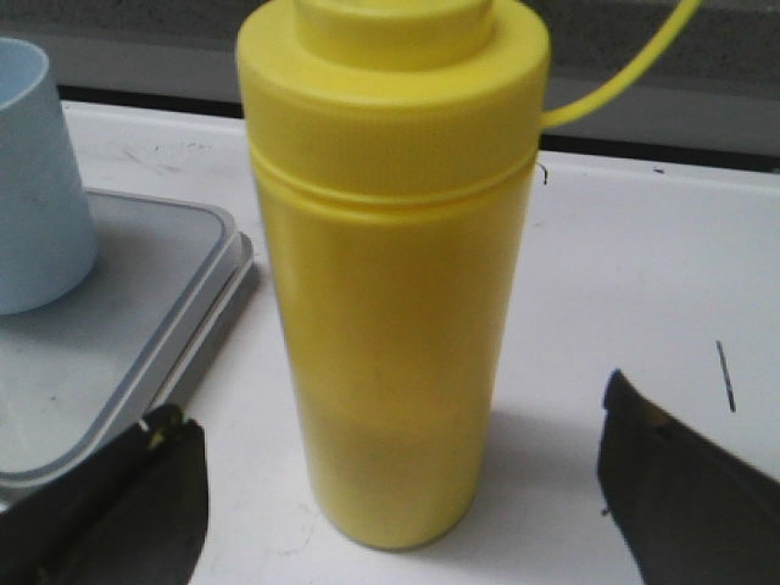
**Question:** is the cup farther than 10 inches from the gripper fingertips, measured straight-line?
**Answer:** no

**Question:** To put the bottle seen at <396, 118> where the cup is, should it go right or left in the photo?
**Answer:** left

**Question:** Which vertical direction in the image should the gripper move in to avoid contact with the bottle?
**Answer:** down

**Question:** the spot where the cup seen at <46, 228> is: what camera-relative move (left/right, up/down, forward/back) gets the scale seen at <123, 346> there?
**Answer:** left by 1.0 inches, up by 1.7 inches, back by 0.3 inches

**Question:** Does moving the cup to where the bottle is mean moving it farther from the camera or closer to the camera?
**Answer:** closer

